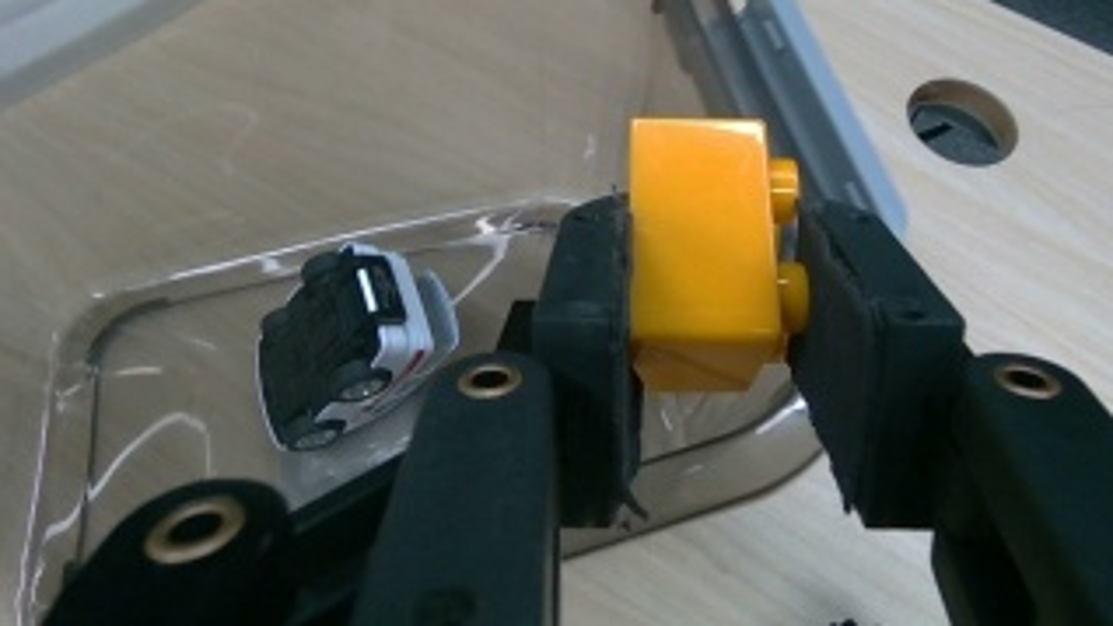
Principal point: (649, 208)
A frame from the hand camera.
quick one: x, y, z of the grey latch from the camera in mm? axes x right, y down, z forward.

(39, -31, 183)

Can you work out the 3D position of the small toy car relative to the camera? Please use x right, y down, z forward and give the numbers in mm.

(-85, 36, 211)

